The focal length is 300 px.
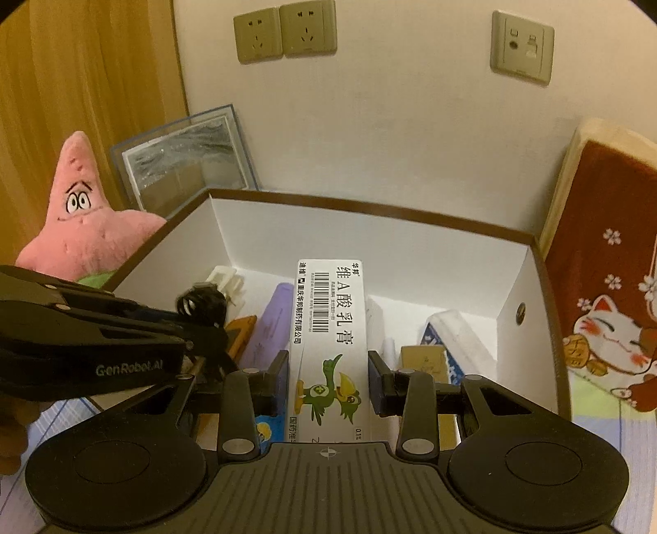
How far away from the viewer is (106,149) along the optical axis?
0.350 metres

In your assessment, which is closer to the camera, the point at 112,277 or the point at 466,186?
the point at 112,277

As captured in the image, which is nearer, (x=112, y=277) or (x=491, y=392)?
(x=491, y=392)

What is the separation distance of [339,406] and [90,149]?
42.7 cm

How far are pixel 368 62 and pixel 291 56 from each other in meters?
0.119

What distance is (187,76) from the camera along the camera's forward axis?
434mm

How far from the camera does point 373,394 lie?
113 millimetres

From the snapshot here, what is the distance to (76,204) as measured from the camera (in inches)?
11.03

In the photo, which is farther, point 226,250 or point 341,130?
point 341,130

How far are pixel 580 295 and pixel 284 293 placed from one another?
0.963 feet

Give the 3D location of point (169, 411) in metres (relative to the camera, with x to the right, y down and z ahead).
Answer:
(-0.040, 0.032, 0.065)

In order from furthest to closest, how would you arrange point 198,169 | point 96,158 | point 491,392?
point 198,169
point 96,158
point 491,392

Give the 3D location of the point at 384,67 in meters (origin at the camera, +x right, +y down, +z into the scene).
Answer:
(0.078, -0.298, 0.340)

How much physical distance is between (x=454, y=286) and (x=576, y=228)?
5.47 inches

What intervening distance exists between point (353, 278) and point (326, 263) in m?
0.017

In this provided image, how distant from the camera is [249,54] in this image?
0.379 metres

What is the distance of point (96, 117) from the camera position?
1.019 ft

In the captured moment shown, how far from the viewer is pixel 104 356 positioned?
7.9 cm

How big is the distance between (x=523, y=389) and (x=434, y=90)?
1.226ft

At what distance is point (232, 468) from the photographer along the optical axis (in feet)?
0.163

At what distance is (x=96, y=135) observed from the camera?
0.323 metres

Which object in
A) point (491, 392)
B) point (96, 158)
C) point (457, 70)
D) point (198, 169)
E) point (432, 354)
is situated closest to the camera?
point (491, 392)

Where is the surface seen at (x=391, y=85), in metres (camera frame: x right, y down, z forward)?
(0.088, -0.276, 0.356)
